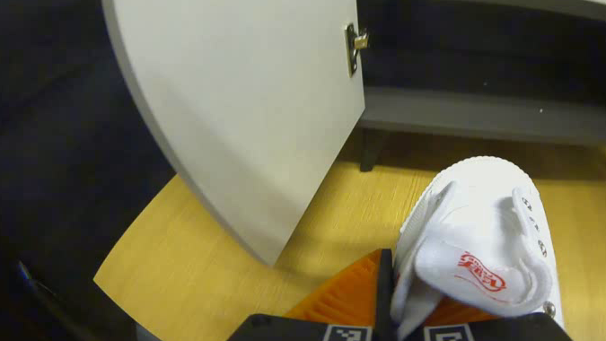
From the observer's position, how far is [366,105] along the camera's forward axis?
36.9cm

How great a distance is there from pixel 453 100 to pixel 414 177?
151mm

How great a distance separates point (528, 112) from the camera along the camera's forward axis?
28.0 centimetres

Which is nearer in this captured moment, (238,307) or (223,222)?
(223,222)

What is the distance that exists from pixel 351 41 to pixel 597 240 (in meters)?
0.45

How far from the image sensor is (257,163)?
20.0cm

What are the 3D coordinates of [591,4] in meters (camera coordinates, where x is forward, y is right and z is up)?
(0.236, 0.521, 0.342)

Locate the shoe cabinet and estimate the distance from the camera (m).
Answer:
(505, 118), 0.287 m

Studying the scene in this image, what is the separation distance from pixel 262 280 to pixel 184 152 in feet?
0.92

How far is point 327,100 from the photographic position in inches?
10.51

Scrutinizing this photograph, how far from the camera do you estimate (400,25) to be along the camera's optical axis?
18.97 inches

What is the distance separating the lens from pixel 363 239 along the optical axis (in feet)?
1.23

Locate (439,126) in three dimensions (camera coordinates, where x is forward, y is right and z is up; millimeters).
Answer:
(308, 161, 56)

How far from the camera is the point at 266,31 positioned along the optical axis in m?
0.17

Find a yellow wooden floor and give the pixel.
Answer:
(253, 257)

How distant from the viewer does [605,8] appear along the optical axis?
22.0cm

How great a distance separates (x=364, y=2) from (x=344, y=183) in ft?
1.02

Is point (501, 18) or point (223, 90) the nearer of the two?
point (223, 90)

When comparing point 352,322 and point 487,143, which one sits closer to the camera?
point 352,322
